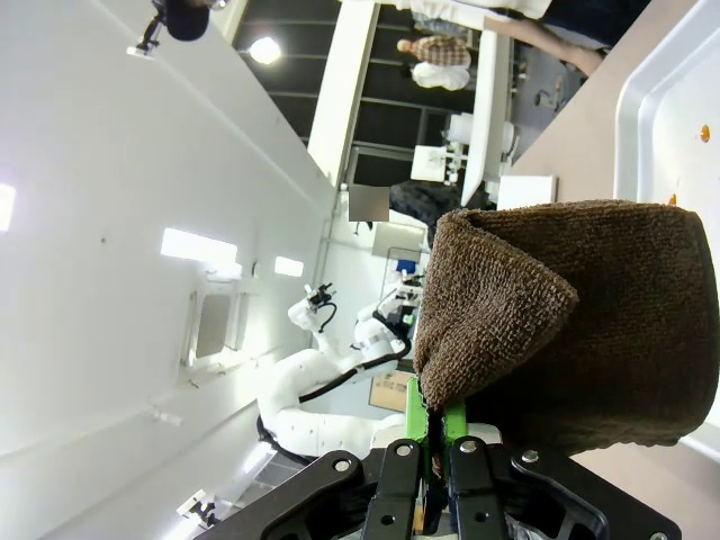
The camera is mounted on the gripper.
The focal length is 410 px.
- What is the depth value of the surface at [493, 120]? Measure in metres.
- approx. 1.827 metres
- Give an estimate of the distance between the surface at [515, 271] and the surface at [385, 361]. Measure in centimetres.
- approx. 111.0 centimetres
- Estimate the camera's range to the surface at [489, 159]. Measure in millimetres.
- approx. 1831 millimetres
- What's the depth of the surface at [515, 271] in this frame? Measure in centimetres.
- approx. 10.5 centimetres
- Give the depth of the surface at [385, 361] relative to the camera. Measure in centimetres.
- approx. 118.8 centimetres
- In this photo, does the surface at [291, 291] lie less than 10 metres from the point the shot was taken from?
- yes
